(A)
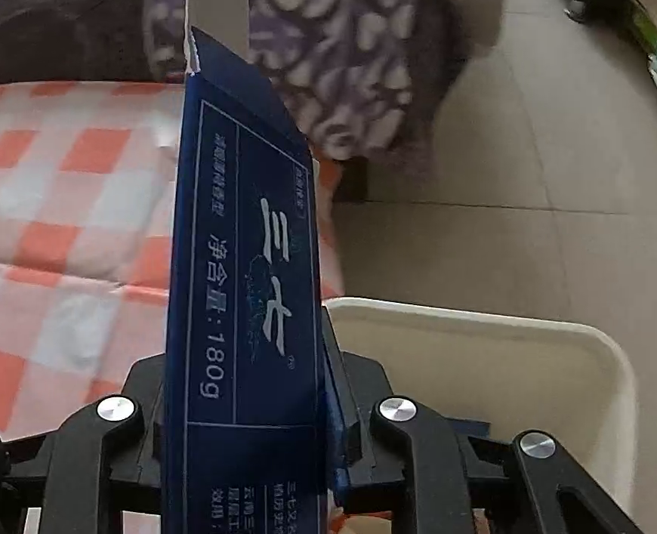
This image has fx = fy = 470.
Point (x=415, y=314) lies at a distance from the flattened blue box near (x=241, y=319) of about 200 mm.
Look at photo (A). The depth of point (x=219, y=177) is 86 mm.
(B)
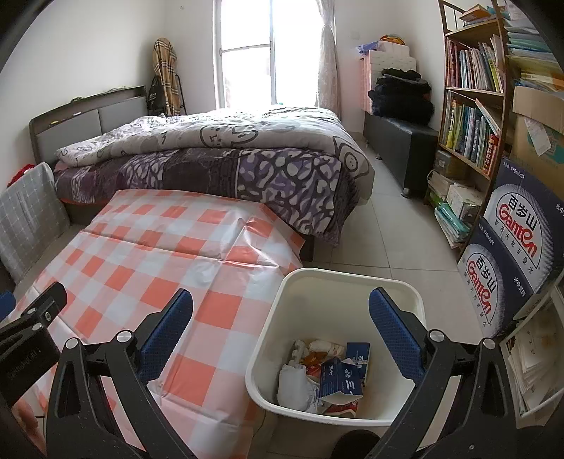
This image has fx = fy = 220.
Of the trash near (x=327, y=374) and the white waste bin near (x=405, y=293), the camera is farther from the trash.
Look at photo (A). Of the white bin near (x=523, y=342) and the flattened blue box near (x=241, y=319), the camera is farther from the white bin.
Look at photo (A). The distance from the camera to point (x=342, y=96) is 400 mm.
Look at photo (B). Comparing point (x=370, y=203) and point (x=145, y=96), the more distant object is point (x=145, y=96).
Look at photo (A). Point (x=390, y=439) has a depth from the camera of 78 mm.
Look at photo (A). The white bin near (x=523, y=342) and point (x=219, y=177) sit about 238 mm from each other.
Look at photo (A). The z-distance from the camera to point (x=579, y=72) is 794 mm.
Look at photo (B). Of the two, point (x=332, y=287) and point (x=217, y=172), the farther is point (x=217, y=172).
